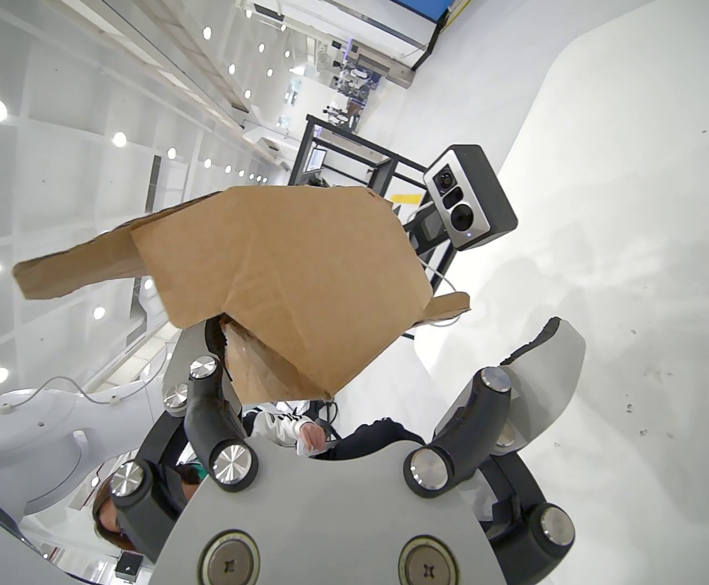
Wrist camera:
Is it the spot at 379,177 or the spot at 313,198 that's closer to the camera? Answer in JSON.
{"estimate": "spot at 313,198"}

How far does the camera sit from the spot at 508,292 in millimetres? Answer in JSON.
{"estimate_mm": 354}

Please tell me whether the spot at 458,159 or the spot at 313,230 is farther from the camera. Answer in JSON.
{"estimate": "spot at 458,159"}

